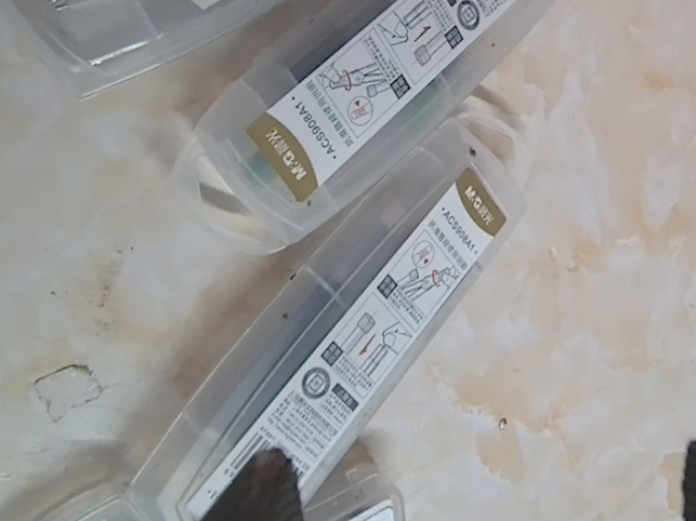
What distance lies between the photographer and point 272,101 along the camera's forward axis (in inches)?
7.39

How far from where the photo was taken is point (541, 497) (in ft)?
0.953

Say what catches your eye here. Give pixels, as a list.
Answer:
- loose clear cases (394, 48)

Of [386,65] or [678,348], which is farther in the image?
[678,348]

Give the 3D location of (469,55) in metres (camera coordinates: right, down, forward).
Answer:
(0.036, -0.057, 0.208)

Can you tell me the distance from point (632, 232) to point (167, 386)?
17.7cm

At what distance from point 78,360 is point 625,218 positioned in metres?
0.193

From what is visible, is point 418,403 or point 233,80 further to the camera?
point 418,403

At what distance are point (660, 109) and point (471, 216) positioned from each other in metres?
0.112

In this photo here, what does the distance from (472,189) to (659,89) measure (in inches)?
4.36

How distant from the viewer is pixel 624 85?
26.4cm

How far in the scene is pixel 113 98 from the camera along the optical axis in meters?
0.189

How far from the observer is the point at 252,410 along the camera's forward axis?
0.208 m

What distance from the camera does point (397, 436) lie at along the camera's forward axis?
253 mm

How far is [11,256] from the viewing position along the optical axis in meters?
0.190

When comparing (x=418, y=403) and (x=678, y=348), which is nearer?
(x=418, y=403)

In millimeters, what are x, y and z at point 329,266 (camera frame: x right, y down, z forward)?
(-3, 0, 211)

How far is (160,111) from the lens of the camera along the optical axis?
0.195m
